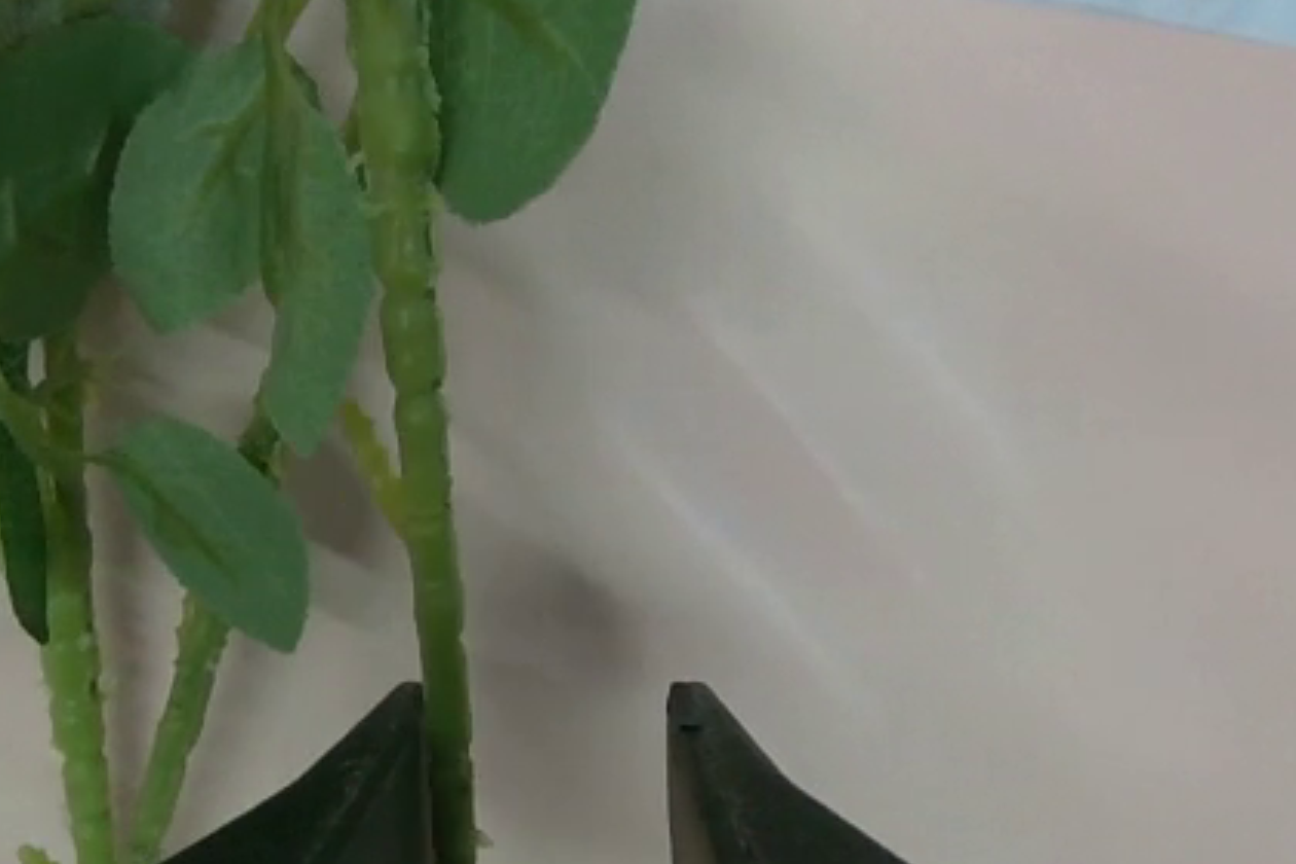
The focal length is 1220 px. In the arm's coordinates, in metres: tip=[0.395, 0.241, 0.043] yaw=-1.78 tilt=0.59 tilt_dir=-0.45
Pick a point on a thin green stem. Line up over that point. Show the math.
Thin green stem: at (396, 100)
Spot straight below the gripper: (528, 631)
Error right in the picture ≈ -0.015 m
Error up in the picture ≈ 0.068 m
Picture right, in the arm's axes = (cos(yaw), sin(yaw)) = (cos(-1.78), sin(-1.78)) = (-0.208, -0.978)
Picture up, in the arm's axes = (-sin(yaw), cos(yaw)) = (0.978, -0.208)
Move = error right * picture right + error up * picture up = -0.015 * (-0.208, -0.978) + 0.068 * (0.978, -0.208) = (0.070, 0.001) m
Target = tip + move = (0.395, 0.241) + (0.070, 0.001) = (0.465, 0.242) m
Distance to move = sqrt(0.070^2 + 0.001^2) = 0.070 m
Lined up before the move (within 0.02 m)? 0.070 >= 0.02, so no
